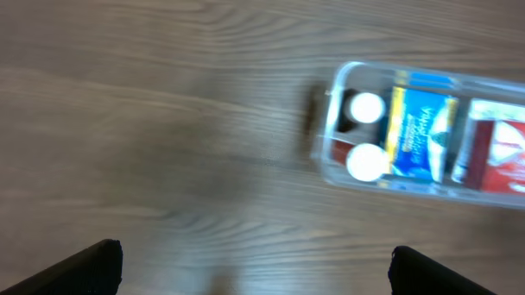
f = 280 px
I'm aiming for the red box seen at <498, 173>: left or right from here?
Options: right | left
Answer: right
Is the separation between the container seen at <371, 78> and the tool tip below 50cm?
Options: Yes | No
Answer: Yes
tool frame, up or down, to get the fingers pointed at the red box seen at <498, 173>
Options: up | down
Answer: down
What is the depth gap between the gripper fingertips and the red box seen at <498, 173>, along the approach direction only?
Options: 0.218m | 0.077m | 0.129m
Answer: 0.218m
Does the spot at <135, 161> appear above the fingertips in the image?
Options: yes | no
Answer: yes
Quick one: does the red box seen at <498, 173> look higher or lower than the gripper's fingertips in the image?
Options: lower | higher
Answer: higher
